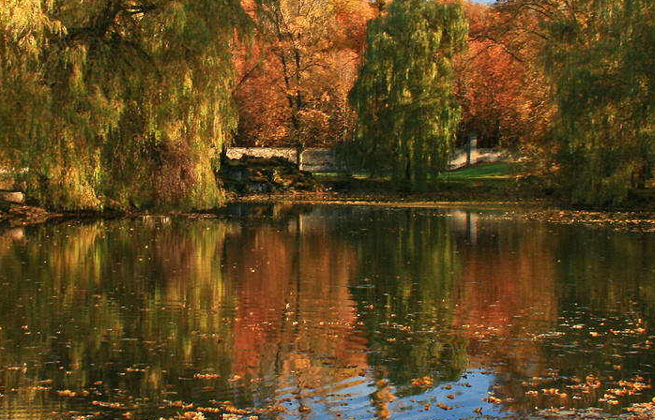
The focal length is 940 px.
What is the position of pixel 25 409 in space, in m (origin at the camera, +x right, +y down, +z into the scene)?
(-2.32, 1.51, 7.45)

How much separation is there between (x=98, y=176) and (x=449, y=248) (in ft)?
30.5

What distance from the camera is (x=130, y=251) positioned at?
60.5ft

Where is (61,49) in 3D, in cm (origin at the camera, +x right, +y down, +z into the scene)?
(-668, -406, 2334)

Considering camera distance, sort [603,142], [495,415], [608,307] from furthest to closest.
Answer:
[603,142] → [608,307] → [495,415]

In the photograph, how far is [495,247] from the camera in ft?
64.0

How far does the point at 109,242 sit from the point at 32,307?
26.0 ft

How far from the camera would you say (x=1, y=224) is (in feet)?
78.8

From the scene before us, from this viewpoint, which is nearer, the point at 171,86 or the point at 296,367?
the point at 296,367

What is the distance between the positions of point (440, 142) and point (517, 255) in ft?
67.7

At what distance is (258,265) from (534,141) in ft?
63.7

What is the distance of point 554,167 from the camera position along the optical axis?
1303 inches

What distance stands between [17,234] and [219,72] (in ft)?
21.6

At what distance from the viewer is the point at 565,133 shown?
1145 inches

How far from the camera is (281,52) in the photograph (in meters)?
47.6

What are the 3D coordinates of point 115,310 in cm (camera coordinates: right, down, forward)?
(-265, 124, 1200)

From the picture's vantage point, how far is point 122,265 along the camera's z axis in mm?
16336

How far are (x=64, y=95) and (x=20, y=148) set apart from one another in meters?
1.67

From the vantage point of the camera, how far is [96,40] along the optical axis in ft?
78.6

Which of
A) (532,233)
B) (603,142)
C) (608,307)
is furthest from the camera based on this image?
(603,142)

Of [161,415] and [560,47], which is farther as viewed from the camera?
[560,47]

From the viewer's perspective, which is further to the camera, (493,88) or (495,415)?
(493,88)

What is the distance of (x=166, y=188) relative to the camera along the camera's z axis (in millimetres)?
25051
